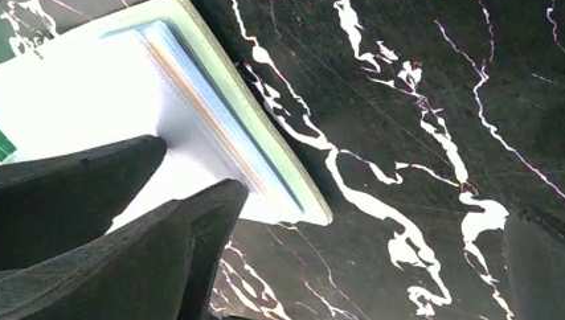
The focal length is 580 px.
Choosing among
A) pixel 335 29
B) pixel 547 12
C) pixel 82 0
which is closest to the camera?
pixel 547 12

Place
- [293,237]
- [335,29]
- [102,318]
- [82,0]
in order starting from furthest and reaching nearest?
[293,237]
[82,0]
[335,29]
[102,318]

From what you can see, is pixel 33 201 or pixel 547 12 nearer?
pixel 547 12

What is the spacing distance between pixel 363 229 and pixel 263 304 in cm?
13.9

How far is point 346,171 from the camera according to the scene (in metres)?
0.21

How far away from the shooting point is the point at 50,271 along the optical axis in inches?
3.94

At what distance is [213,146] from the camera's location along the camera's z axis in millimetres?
236

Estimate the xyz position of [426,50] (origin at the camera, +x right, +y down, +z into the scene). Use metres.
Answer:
(0.039, -0.029, 0.150)

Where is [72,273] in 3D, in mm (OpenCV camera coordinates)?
(-34, 18, 98)

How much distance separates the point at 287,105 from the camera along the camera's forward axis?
200 mm

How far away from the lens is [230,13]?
183 millimetres

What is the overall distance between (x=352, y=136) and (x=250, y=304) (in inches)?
7.83

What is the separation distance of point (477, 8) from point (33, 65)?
21.1 centimetres

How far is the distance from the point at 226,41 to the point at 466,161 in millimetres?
88

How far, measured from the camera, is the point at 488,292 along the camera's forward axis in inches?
8.41

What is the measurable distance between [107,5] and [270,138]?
0.08 m

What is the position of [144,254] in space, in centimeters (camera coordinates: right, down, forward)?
(-2.7, 1.9, 12.0)

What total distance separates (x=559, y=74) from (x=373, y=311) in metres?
0.17

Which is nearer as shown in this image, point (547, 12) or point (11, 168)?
point (547, 12)

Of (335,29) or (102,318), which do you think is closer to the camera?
(102,318)

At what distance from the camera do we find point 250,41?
187 millimetres

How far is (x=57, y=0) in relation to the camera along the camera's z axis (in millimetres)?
232

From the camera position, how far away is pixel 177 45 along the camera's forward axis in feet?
0.66
